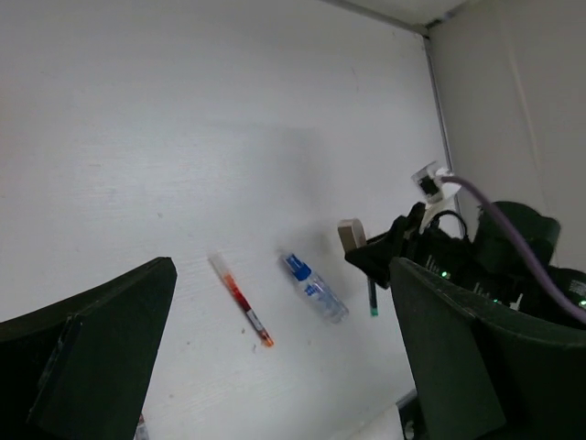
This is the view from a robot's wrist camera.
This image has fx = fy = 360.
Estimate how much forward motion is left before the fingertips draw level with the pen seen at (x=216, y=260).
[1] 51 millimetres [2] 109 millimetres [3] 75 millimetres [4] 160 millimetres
4
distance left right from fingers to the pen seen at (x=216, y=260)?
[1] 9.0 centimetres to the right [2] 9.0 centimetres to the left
2
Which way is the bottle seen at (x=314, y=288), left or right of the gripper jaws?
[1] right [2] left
1
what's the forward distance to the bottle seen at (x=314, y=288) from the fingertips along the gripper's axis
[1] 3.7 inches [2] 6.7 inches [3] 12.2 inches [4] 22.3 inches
2
